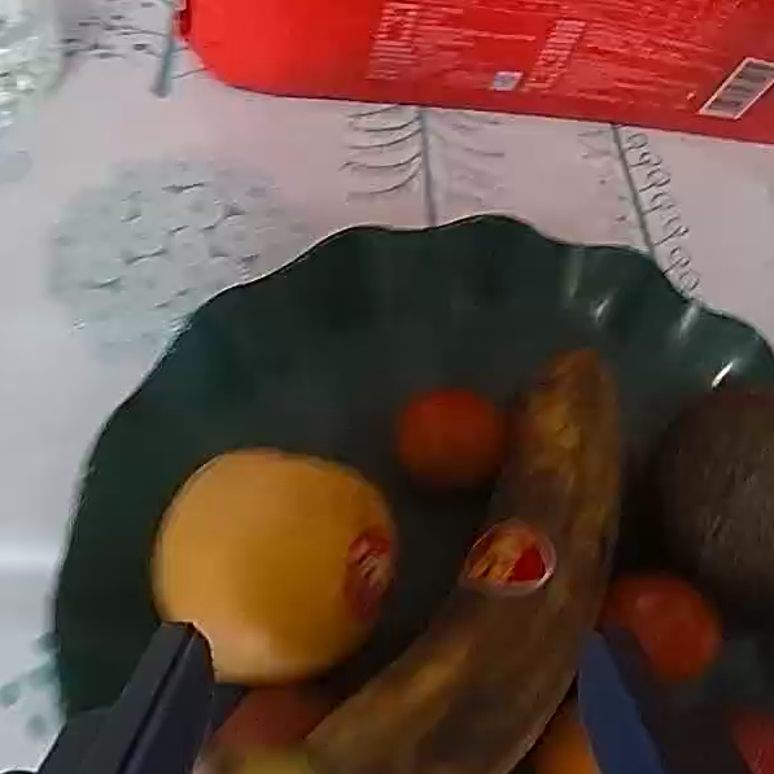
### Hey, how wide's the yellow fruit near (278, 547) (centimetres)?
5.0cm

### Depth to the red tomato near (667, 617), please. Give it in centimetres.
18.7cm

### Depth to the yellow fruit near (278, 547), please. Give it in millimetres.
162mm

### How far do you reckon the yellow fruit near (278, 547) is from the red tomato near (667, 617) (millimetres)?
98mm

